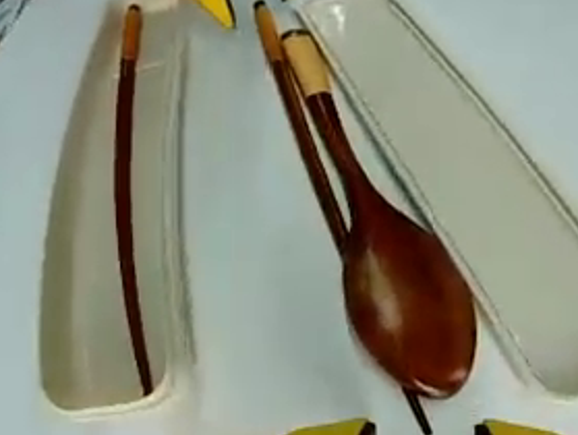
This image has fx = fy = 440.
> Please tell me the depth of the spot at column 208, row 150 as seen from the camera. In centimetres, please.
18.6 centimetres.
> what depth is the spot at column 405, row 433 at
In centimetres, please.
11.7 centimetres.
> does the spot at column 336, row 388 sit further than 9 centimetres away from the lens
Yep.
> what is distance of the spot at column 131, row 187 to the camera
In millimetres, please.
182 millimetres.
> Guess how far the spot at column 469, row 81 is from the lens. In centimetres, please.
18.7 centimetres.
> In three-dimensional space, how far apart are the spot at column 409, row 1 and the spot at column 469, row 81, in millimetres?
81 millimetres.
